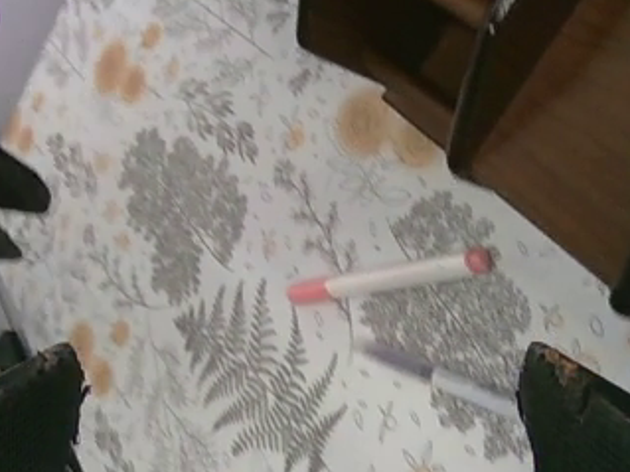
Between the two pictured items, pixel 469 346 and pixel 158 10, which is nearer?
pixel 469 346

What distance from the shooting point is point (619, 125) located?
0.233m

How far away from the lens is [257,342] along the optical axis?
45.6 centimetres

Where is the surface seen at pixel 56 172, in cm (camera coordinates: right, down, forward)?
(-21.9, -5.3, 65.5)

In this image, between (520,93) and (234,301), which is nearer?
(520,93)

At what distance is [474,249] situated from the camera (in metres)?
0.356

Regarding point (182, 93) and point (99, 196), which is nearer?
point (182, 93)

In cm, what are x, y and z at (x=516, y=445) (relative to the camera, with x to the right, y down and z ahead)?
(8.8, 9.1, 33.6)

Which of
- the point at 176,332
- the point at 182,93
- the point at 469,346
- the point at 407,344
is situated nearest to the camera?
the point at 469,346

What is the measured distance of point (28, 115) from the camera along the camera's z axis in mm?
710

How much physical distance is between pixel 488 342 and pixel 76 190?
15.70 inches

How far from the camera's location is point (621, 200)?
0.754ft

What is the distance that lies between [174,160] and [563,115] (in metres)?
0.342

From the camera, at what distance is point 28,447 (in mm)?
119

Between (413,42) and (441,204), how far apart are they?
7.8cm

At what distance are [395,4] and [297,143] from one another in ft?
0.429

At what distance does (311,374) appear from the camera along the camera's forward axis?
16.69 inches

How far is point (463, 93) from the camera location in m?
0.255

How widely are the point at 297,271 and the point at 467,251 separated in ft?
0.388

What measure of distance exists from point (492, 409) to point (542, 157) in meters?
0.133

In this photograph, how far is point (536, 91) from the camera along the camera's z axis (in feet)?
0.831

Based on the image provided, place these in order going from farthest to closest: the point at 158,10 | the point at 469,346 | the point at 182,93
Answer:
the point at 158,10 → the point at 182,93 → the point at 469,346

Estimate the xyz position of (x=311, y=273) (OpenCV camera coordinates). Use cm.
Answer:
(-0.2, 2.1, 43.5)
